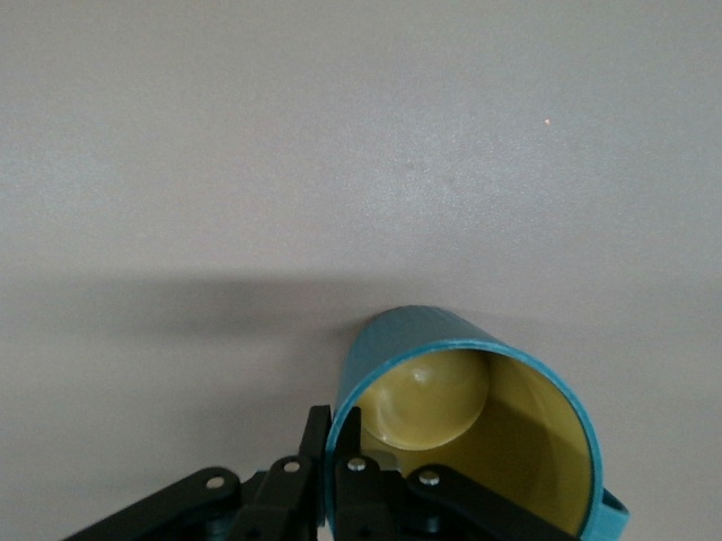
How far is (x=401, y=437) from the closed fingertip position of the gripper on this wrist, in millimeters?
57

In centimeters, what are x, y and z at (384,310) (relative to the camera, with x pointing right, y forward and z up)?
(1.0, 21.7, -1.9)

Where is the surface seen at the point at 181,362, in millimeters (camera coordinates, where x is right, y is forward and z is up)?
(-92, 219, -45)

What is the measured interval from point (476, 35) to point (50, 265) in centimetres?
23.6

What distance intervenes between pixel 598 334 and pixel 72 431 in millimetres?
272

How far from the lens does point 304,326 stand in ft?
0.714

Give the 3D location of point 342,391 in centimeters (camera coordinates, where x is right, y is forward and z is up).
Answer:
(-0.7, 15.0, -4.1)

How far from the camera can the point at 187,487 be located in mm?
107

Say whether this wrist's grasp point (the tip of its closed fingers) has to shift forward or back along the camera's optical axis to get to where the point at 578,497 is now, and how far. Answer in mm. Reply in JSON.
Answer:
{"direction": "back", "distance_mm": 26}

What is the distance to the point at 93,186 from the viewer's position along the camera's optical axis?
0.211m

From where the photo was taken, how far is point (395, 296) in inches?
8.53

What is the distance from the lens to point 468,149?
0.693 ft

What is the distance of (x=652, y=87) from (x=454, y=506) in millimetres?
217

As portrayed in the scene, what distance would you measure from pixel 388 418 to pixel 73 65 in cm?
22.6

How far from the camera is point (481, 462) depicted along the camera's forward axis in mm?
186

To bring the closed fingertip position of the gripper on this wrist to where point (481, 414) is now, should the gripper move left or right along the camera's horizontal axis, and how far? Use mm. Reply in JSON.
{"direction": "right", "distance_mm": 66}

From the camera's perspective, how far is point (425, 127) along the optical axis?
0.689 feet

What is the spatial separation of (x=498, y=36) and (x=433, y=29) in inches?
1.22

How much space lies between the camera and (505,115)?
8.26 inches

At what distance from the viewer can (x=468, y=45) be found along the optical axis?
0.679 ft

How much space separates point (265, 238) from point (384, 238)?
58 mm

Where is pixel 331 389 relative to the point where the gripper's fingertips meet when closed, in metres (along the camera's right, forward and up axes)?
(-0.006, 0.056, 0.001)
